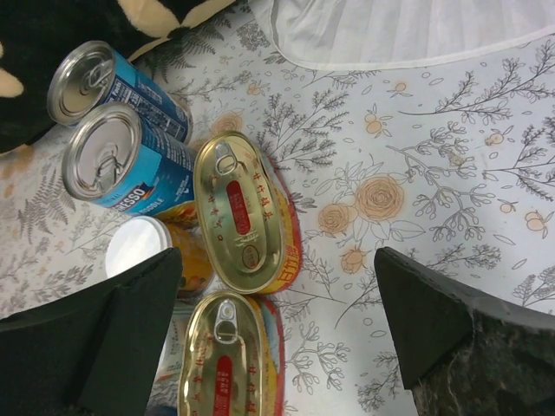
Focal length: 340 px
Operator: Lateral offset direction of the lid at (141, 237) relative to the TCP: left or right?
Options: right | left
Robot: left
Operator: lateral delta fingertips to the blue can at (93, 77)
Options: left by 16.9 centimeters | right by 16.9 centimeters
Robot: left by 16.9 centimeters
